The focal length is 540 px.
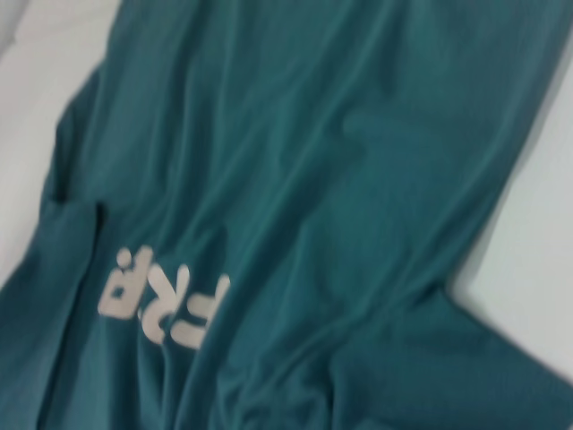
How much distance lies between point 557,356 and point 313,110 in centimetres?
21.6

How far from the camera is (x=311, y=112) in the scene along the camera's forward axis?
0.373 meters

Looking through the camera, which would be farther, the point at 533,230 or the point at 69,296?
the point at 69,296

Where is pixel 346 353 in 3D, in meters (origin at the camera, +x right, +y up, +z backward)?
(0.028, -0.069, -0.277)

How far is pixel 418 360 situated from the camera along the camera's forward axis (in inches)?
10.17

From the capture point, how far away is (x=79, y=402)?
387mm

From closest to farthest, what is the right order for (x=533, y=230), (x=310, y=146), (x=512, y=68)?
(x=533, y=230)
(x=512, y=68)
(x=310, y=146)

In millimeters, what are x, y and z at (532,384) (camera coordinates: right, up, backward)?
(101, -71, -231)

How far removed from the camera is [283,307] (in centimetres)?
31.3

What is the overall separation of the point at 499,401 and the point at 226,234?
8.00 inches

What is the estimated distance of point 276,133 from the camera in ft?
1.263

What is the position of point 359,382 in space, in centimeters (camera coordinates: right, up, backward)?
(3.3, -8.1, -26.6)

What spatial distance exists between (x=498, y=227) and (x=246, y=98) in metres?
0.228

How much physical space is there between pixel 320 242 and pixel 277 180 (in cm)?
6.6

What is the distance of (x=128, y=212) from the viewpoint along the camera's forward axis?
45.1 centimetres

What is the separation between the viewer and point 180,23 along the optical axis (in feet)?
1.715

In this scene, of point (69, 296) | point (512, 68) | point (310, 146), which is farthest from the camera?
point (69, 296)

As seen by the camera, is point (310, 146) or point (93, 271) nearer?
point (310, 146)

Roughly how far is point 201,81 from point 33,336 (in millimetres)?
254

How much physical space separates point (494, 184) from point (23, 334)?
15.49 inches

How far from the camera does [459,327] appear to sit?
25.4 centimetres

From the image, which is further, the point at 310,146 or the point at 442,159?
the point at 310,146

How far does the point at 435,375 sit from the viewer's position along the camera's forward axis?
25.2cm
